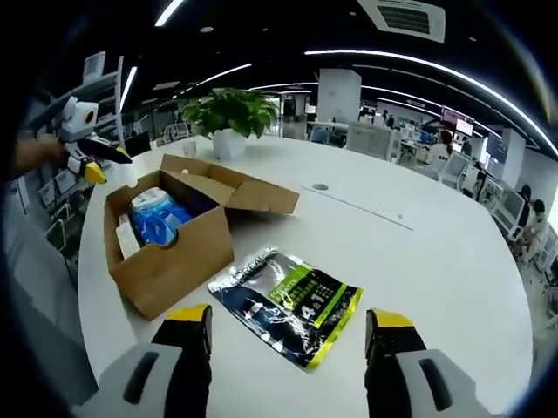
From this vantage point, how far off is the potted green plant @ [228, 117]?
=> 56.9 cm.
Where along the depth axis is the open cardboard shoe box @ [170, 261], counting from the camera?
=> 16.5 cm.
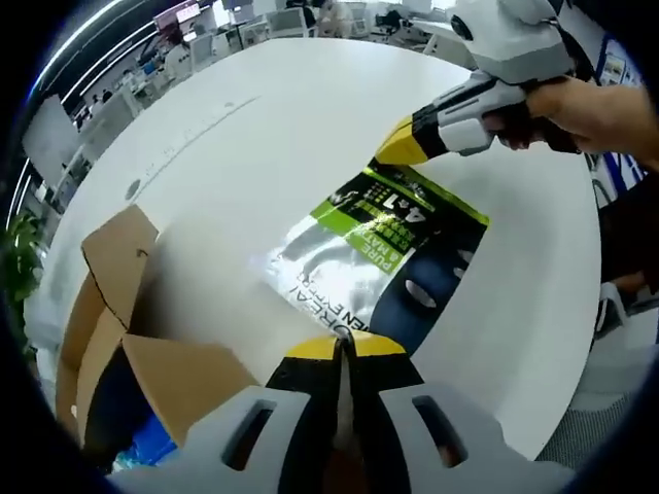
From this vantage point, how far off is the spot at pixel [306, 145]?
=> 20.8 cm.
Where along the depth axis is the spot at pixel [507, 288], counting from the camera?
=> 12.8 cm.
